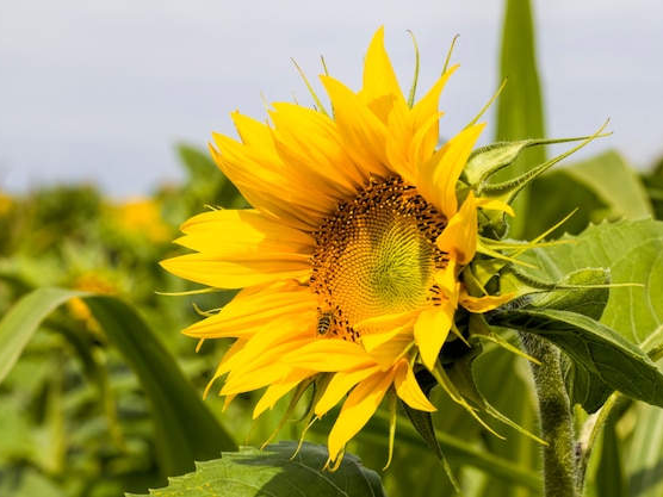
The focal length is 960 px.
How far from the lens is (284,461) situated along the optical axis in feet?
2.68

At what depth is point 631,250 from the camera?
0.97 meters

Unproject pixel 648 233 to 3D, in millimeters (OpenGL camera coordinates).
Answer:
(327, 16, -990)

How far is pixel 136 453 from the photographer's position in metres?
2.08

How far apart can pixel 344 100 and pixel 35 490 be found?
147cm

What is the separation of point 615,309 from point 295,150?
381 mm

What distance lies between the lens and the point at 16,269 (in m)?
2.10

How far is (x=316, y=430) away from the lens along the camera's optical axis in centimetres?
119

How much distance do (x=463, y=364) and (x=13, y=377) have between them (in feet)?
7.03

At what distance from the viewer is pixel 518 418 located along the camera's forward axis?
1.63 meters

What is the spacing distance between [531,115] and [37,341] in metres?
1.19

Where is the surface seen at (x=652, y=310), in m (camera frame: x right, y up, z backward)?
(0.32, -0.06, -0.95)

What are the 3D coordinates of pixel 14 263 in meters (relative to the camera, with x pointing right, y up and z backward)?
(-0.74, -0.04, -2.24)

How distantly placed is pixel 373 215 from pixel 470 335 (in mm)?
171

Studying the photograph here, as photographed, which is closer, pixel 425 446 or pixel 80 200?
pixel 425 446

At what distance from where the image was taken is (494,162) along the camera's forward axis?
0.70 m

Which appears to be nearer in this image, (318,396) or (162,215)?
(318,396)

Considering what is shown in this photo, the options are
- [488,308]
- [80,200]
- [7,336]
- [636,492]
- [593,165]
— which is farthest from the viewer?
[80,200]

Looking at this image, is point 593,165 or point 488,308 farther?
point 593,165

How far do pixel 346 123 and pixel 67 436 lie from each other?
1.82 meters

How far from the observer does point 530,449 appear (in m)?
1.63

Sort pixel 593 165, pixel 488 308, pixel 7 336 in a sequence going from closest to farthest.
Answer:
pixel 488 308
pixel 7 336
pixel 593 165

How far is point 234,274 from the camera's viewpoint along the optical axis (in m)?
0.82
